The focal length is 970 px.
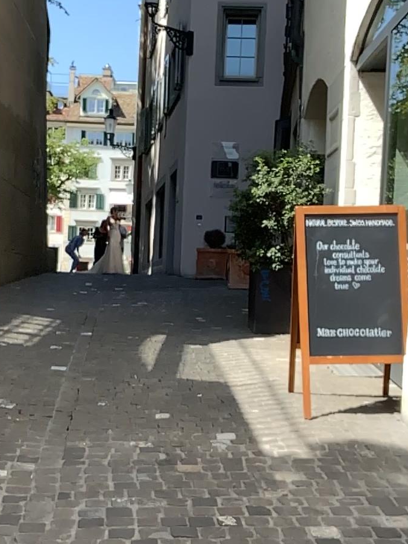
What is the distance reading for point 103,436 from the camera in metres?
4.86

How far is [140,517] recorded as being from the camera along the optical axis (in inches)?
146

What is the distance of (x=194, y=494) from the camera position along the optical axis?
3994 mm

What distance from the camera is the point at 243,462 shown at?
4.45m

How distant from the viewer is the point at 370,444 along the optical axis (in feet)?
15.6
